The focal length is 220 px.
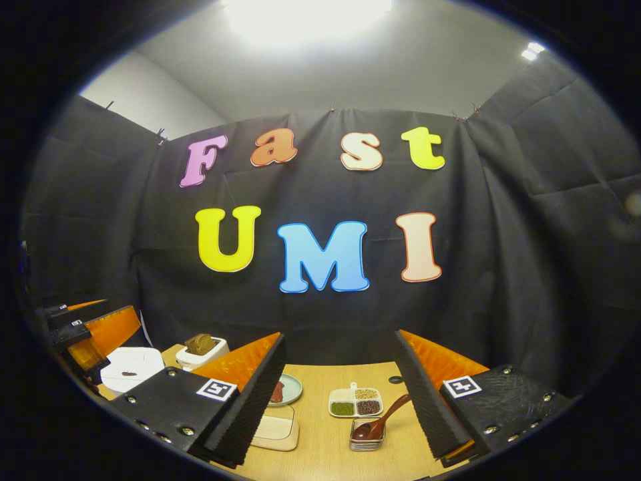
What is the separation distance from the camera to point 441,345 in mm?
701

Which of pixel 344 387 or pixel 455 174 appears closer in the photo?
pixel 344 387

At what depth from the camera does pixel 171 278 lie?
0.822 m

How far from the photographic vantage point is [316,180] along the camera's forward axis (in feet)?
2.842

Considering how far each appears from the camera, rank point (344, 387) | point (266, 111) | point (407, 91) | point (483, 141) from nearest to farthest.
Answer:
point (344, 387), point (483, 141), point (407, 91), point (266, 111)

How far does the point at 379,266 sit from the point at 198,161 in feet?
3.404

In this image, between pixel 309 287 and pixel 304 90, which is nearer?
pixel 309 287

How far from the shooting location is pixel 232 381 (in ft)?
0.252

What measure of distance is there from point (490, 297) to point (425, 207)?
52.1 centimetres

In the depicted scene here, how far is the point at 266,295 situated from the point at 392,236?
0.571 metres

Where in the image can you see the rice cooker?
(132,366)

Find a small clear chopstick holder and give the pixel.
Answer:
(366,438)

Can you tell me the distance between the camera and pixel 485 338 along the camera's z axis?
607mm

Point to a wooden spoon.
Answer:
(385, 415)

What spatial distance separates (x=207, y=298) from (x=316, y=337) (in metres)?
0.501

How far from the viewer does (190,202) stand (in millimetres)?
878

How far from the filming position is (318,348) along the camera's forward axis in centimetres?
77.2

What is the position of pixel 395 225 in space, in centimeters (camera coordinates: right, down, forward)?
(29.8, -6.9, 81.8)

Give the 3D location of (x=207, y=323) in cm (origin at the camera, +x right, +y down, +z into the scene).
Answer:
(-51.6, 41.2, 80.4)

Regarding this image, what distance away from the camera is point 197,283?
0.826m
